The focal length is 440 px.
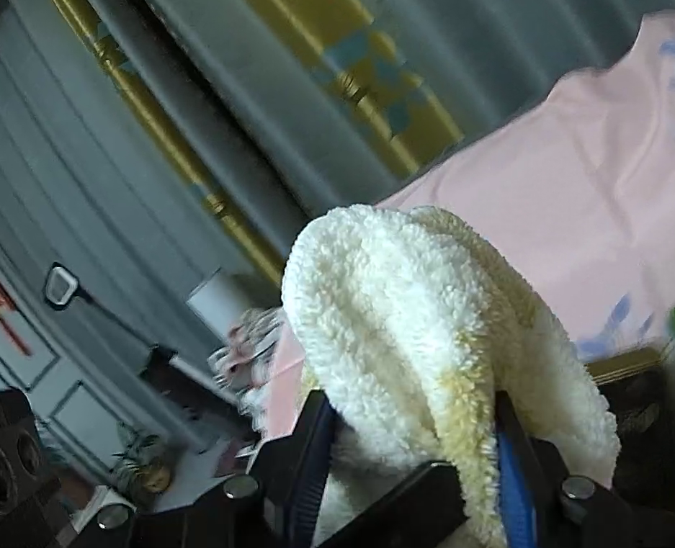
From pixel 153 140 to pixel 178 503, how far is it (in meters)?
1.72

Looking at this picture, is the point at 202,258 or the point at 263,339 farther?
the point at 202,258

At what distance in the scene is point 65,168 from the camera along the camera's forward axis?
1.55 metres

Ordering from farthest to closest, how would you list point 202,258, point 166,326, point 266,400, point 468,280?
1. point 166,326
2. point 202,258
3. point 266,400
4. point 468,280

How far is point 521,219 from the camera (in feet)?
1.96

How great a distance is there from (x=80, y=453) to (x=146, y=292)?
1202 mm

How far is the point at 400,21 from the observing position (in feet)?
3.03

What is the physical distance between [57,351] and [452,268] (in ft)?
9.22

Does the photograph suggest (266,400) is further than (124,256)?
No

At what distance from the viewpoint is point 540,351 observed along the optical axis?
120 millimetres

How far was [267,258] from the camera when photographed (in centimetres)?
139.5

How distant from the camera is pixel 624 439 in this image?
0.22 metres

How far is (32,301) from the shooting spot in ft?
7.03

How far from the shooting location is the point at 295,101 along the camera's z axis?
1.14 m

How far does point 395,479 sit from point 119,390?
8.479ft

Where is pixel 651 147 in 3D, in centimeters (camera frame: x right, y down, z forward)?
(40.6, -17.6, 46.1)

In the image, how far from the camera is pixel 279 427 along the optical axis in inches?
34.65

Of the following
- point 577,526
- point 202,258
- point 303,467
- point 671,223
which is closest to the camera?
point 577,526

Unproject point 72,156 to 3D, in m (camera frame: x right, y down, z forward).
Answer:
(-1.076, -0.466, 1.498)

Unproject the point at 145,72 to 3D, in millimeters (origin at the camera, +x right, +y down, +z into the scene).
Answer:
(-594, -596, 1143)

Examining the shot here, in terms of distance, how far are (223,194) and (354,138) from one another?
43.5 cm

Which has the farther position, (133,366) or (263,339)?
(133,366)

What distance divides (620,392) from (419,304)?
0.777 ft
